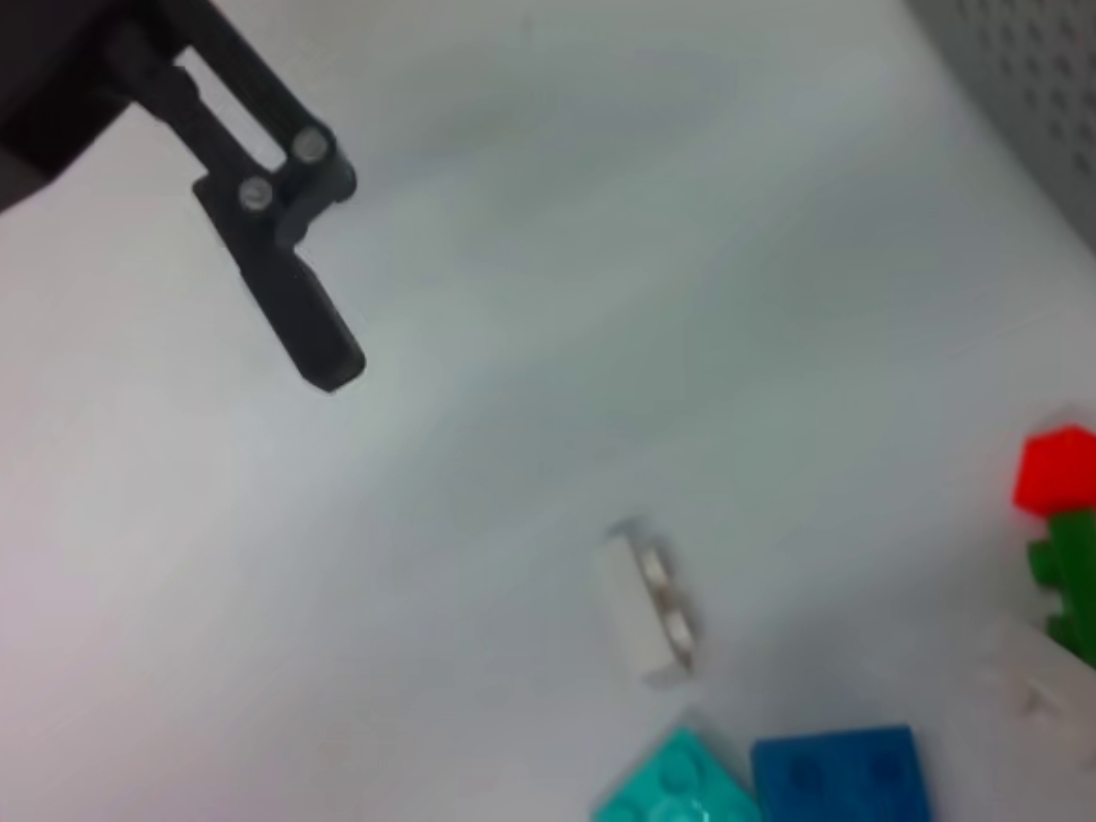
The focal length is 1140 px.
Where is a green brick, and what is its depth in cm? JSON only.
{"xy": [1072, 562], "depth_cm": 23.2}
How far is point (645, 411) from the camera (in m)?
0.289
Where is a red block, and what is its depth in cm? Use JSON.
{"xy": [1062, 467], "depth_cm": 23.9}
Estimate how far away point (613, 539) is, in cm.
26.8
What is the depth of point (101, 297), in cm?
36.5
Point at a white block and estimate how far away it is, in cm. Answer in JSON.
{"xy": [1093, 717], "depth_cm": 22.9}
